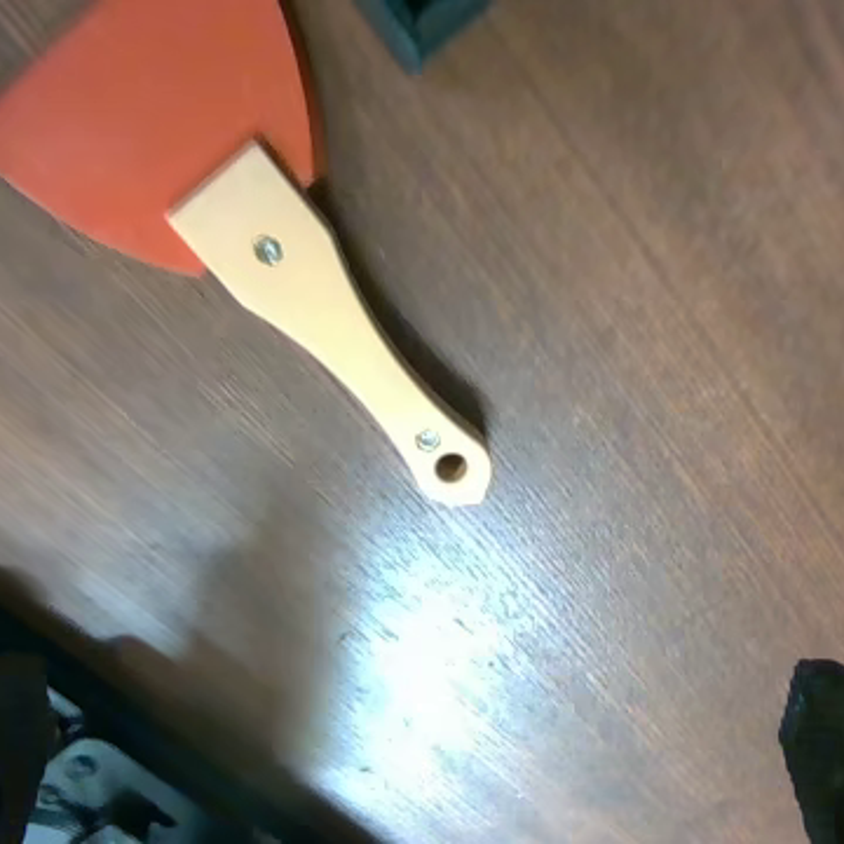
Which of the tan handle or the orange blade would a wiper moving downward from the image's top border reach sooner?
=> The orange blade.
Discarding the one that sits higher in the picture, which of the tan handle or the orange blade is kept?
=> The tan handle.
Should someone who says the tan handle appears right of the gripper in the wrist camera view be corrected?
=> Yes.
